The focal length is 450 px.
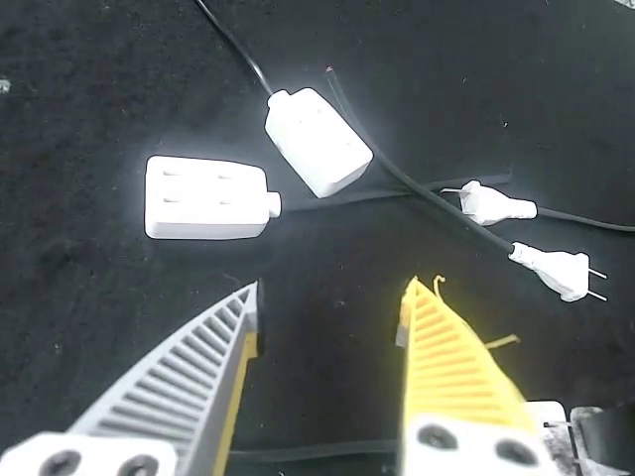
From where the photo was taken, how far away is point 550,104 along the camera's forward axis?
27.9 centimetres

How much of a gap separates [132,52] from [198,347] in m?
0.174

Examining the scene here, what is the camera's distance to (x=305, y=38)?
0.251 m

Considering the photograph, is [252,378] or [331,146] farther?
[331,146]

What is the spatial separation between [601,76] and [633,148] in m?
0.057

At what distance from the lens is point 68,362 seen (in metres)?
0.161

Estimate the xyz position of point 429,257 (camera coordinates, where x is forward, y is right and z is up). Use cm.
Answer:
(21.5, 5.8, -1.2)

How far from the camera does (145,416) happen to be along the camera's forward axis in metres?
0.080

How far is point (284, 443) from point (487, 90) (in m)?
0.225

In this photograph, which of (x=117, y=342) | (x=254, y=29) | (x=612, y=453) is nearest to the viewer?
(x=612, y=453)

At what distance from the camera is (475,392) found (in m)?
0.081

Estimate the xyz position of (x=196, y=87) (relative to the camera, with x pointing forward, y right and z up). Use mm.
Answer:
(218, -53, 69)

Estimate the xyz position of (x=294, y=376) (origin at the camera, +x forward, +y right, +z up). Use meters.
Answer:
(0.179, -0.005, -0.057)

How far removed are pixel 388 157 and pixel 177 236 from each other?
11.5 centimetres

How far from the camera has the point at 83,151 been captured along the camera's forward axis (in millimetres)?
192

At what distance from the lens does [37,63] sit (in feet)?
0.663

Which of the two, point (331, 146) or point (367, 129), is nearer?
point (331, 146)

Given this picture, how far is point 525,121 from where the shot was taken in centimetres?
26.8

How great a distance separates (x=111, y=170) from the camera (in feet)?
0.628

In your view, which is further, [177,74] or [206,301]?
[177,74]

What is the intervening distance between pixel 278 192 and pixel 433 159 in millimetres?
88

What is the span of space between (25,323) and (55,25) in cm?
14.1

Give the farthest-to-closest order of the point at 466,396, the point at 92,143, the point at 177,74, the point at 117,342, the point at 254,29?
the point at 254,29 → the point at 177,74 → the point at 92,143 → the point at 117,342 → the point at 466,396
